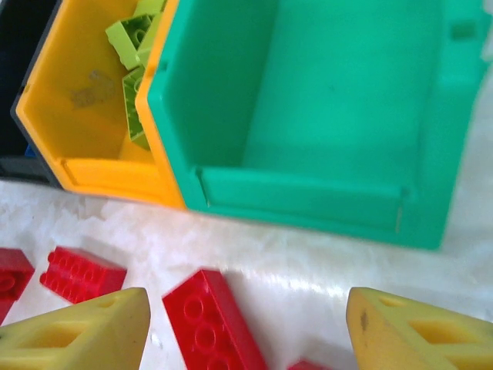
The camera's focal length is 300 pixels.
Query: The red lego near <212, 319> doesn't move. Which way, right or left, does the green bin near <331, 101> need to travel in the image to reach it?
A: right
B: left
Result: B
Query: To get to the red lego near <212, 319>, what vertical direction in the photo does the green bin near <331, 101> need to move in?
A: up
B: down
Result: B
